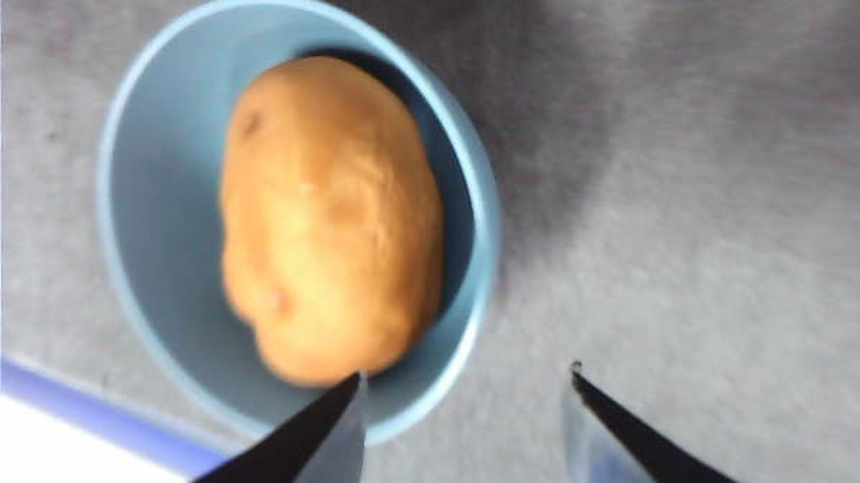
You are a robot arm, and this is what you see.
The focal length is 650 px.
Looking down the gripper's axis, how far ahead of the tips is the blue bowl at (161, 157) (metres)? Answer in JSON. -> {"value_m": 0.079}
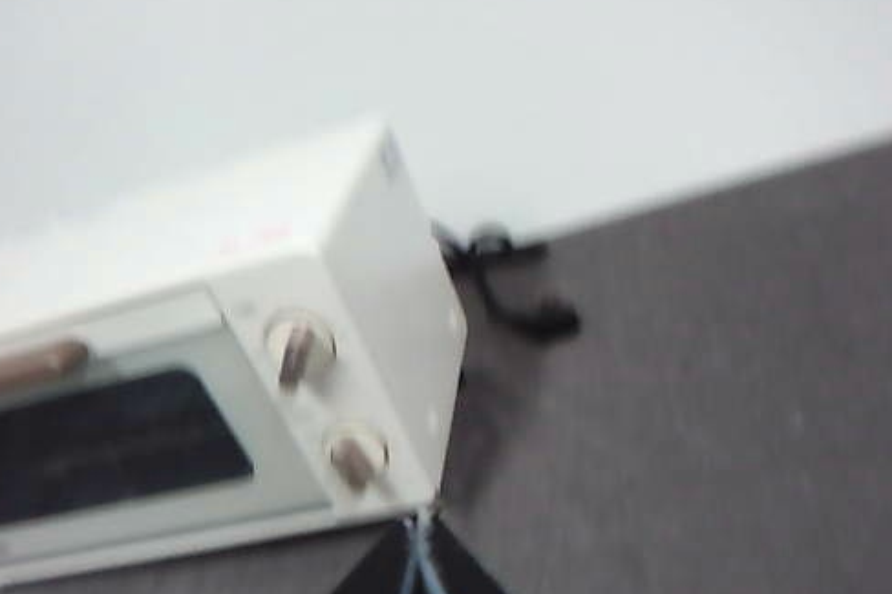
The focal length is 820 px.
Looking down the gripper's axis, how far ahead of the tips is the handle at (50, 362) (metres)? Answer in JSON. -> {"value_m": 0.276}
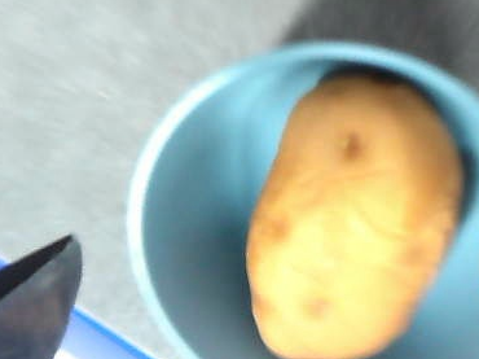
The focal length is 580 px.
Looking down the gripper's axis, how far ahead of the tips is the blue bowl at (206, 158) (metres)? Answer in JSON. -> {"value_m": 0.059}
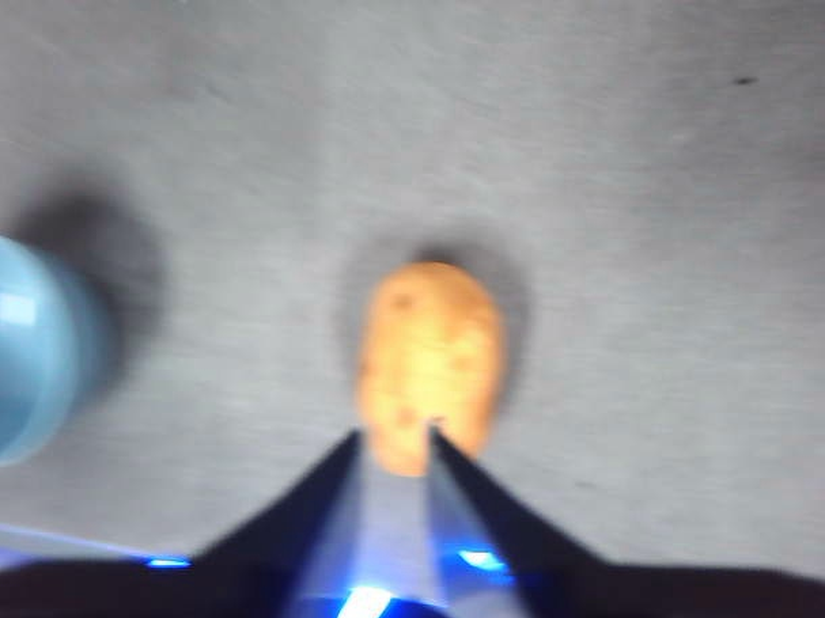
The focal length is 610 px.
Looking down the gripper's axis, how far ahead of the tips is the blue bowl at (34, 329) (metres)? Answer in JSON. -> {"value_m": 0.212}
